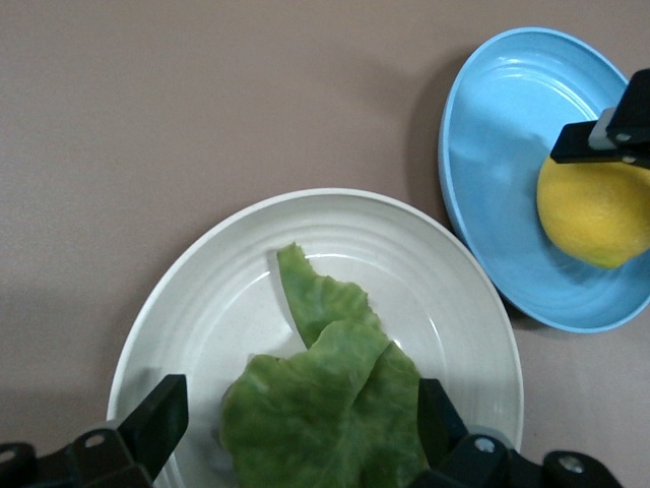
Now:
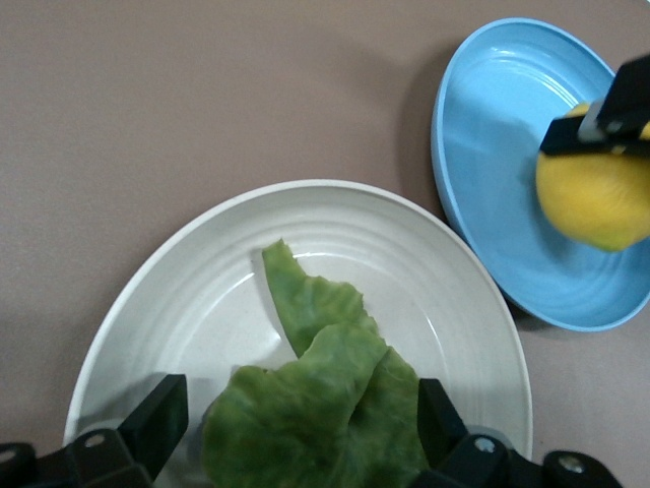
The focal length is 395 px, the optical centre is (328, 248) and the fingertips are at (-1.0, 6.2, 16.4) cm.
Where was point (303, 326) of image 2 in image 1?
[312, 321]
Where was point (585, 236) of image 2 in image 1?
[582, 256]
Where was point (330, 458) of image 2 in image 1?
[334, 438]
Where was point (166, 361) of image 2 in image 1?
[191, 348]
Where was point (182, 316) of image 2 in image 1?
[205, 309]
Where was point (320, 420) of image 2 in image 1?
[325, 405]
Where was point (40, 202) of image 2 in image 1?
[84, 206]
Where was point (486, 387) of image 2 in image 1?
[483, 382]
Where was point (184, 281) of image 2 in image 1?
[207, 278]
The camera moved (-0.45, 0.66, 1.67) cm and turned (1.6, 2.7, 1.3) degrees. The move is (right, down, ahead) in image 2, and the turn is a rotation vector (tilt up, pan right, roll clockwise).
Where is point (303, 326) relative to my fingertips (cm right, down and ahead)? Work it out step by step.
Match in image 1: (312, 321)
Lens distortion: small
Without the rotation = (312, 321) rotated by (-1.6, -2.7, -1.3) degrees = (295, 333)
Parallax in x = 295 − 303 = -8 px, too small to triangulate
Depth ≈ 16.8 cm
Right of the camera = (x − centre x) × depth ÷ focal length = (303 − 328) × 16.8 ÷ 395 = -1.1 cm
Down from the camera = (y − centre y) × depth ÷ focal length = (326 − 248) × 16.8 ÷ 395 = 3.3 cm
Offset = (right, down, depth) − fingertips = (-1.1, 3.3, 16.8) − (-1.0, 6.2, 16.4) = (-0.1, -2.9, 0.4) cm
Between the fingers? no
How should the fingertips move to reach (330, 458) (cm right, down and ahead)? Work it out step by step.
Match in image 1: (334, 438)
Lens distortion: small
Without the rotation = (334, 438) rotated by (-1.6, -2.7, -1.3) degrees = (320, 452)
Parallax in x = 320 − 330 = -10 px
Pixels from centre = 320 − 328 = -8 px
Depth = (focal length × move right − pixels from centre × move ahead) ÷ parallax = (395 × (-0.45) − (-8) × 1.67) ÷ (-10) = (-177.75 − (-13.36)) ÷ (-10) = -164.39 ÷ (-10) = 16.4 cm
Right of the camera = (x − centre x) × depth ÷ focal length = (330 − 328) × 16.4 ÷ 395 = 0.1 cm
Down from the camera = (y − centre y) × depth ÷ focal length = (458 − 248) × 16.4 ÷ 395 = 8.7 cm
Offset = (right, down, depth) − fingertips = (0.1, 8.7, 16.4) − (-1.0, 6.2, 16.4) = (1.1, 2.5, 0.0) cm
Between the fingers? no
